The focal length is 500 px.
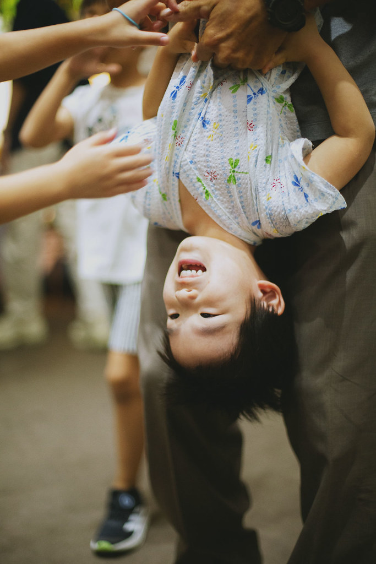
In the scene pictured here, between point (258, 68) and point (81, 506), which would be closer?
point (258, 68)

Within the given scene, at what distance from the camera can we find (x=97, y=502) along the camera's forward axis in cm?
152

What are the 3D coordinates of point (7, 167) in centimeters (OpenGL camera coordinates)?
(-82, 52, -226)

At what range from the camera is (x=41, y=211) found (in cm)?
258

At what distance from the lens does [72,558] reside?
51.1 inches

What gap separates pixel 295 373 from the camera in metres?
0.96

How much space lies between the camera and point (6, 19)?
1459mm

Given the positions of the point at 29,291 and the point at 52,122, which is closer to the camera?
the point at 52,122

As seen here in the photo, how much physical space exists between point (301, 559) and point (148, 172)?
0.78 meters

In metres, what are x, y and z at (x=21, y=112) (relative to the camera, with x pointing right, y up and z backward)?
(-0.73, 0.74, -2.17)

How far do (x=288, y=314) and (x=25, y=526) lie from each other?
1000 millimetres

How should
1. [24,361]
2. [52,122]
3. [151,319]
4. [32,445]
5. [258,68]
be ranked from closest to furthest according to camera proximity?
[258,68], [151,319], [52,122], [32,445], [24,361]

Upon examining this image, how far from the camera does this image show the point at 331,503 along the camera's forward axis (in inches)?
35.5

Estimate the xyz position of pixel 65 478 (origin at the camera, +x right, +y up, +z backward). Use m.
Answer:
(-0.40, -0.64, -1.61)

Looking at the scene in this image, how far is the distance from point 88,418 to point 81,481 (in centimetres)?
37

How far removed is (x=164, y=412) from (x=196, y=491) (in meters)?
0.21

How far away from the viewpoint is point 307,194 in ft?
2.74

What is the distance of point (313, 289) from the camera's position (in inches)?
37.0

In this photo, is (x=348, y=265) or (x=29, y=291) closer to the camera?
(x=348, y=265)

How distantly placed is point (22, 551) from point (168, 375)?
2.27ft

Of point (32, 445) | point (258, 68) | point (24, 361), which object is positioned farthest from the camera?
point (24, 361)

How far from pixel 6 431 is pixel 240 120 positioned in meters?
1.51

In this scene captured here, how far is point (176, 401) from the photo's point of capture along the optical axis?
3.25ft
